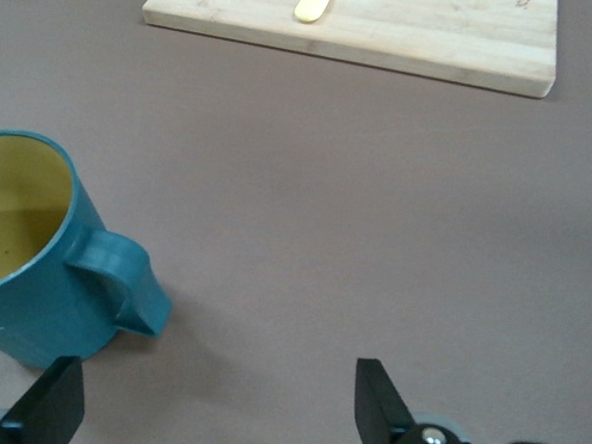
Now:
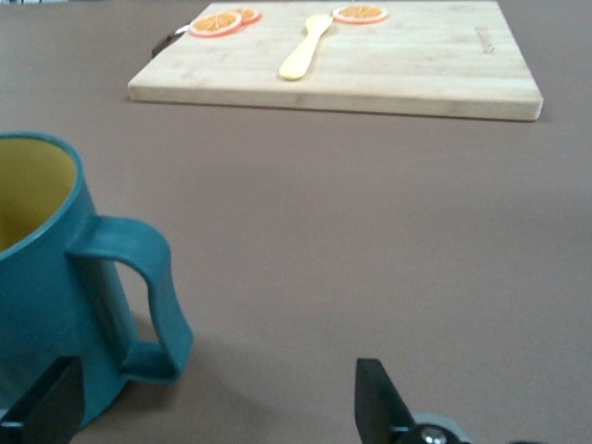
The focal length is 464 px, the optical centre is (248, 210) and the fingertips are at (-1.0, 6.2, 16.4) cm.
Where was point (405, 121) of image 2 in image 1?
[412, 82]
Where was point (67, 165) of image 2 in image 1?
[64, 166]
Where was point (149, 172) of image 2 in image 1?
[156, 117]
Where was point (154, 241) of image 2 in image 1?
[134, 257]
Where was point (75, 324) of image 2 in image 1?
[74, 304]
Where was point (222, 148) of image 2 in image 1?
[227, 96]
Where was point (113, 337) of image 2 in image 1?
[108, 301]
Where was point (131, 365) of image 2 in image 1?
[123, 319]
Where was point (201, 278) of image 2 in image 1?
[190, 240]
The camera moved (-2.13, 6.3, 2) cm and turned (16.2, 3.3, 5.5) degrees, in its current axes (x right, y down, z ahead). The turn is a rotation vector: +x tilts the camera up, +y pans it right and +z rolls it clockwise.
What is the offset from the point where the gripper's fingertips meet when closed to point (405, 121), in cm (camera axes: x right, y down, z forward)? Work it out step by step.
Same point in image 1: (412, 82)
Lens distortion: small
Corrected for the turn = (412, 82) rotated by (-16.2, -3.3, -5.5) degrees = (370, 204)
Disparity in y = 204 - 121 = 83 px
Pixels from centre = 204 - 210 = -6 px
Depth = (focal length * move down - pixels from centre * move ahead) / disparity = (464 * 6.3 - (-6) * 2) / 83 = (2923.2 - (-12)) / 83 = 2935.2 / 83 = 35.4 cm
Right of the camera = (x - centre x) * depth / focal length = (405 - 248) * 35.4 / 464 = 12.0 cm
Down from the camera = (y - centre y) * depth / focal length = (121 - 210) * 35.4 / 464 = -6.8 cm
From the fingertips = (right, down, depth) - fingertips = (12.0, -6.8, 35.4) - (-1.0, 6.2, 16.4) = (13.0, -13.0, 19.0) cm
If I closed now, would that point be between the fingertips? no
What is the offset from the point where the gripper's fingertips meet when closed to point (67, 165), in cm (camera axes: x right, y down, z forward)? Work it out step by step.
Same point in image 1: (64, 166)
Lens distortion: small
Corrected for the turn = (64, 166) rotated by (-16.2, -3.3, -5.5) degrees = (31, 319)
Disparity in y = 319 - 165 = 154 px
Pixels from centre = 319 - 210 = 109 px
Depth = (focal length * move down - pixels from centre * move ahead) / disparity = (464 * 6.3 - 109 * 2) / 154 = (2923.2 - 218) / 154 = 2705.2 / 154 = 17.6 cm
Right of the camera = (x - centre x) * depth / focal length = (67 - 248) * 17.6 / 464 = -6.9 cm
Down from the camera = (y - centre y) * depth / focal length = (165 - 210) * 17.6 / 464 = -1.7 cm
From the fingertips = (right, down, depth) - fingertips = (-6.9, -1.7, 17.6) - (-1.0, 6.2, 16.4) = (-5.9, -7.9, 1.2) cm
If I closed now, would that point be between the fingertips? no
